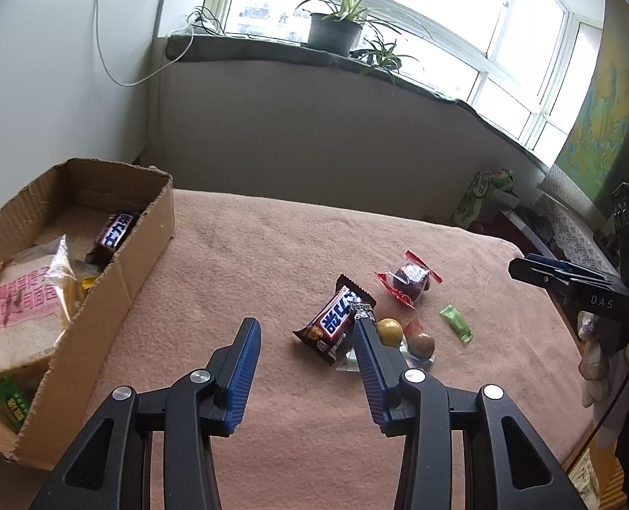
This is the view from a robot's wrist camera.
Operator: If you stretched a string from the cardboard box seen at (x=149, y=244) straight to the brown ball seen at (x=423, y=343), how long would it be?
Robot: Roughly 244 mm.
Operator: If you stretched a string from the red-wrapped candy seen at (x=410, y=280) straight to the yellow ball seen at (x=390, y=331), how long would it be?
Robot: Roughly 62 mm.
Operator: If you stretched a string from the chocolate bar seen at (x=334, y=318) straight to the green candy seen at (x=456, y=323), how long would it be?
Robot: Roughly 148 mm.
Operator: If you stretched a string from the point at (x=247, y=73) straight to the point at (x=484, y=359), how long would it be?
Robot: Roughly 725 mm.
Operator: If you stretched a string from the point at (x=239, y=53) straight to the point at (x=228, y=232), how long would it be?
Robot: Roughly 524 mm.
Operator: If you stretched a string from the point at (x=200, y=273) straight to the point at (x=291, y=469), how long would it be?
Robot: Roughly 174 mm.
